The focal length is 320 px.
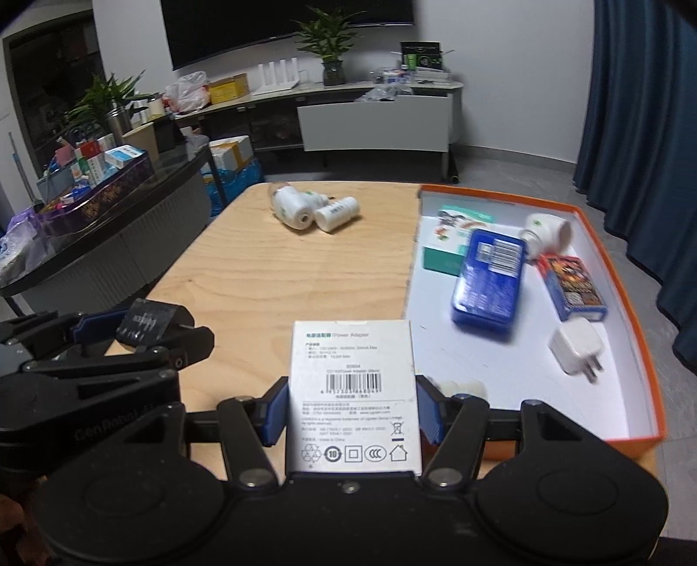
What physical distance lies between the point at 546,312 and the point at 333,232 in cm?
28.3

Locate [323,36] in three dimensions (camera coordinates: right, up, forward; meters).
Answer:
(-0.124, 1.165, 1.039)

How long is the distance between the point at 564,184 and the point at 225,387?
1.74 m

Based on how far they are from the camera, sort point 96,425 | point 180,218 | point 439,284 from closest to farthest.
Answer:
point 96,425, point 439,284, point 180,218

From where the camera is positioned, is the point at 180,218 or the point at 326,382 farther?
the point at 180,218

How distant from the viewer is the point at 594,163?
112.1 cm

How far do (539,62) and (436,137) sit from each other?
0.77m

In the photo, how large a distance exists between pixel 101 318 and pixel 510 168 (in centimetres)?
176.5

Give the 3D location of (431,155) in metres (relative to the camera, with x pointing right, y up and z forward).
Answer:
(0.409, 0.776, 1.508)

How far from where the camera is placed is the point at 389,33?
1.14 metres

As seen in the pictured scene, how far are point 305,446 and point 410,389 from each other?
48mm

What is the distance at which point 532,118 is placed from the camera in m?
1.26

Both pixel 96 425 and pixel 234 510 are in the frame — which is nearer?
pixel 234 510

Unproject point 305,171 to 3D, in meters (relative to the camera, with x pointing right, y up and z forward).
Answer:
(-0.233, 0.679, 1.526)

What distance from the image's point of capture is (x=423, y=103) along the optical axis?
3.337ft

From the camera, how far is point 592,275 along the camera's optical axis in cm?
30.5

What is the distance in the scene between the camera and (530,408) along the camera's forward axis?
0.08 metres

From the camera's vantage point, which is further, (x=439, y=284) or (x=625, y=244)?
(x=625, y=244)

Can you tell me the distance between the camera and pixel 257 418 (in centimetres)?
9.7

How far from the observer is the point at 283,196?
41.9 centimetres

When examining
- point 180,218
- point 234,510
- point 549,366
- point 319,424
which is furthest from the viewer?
point 180,218

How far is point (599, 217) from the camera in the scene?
43.80 inches

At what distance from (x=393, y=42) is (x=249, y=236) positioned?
1.42 meters
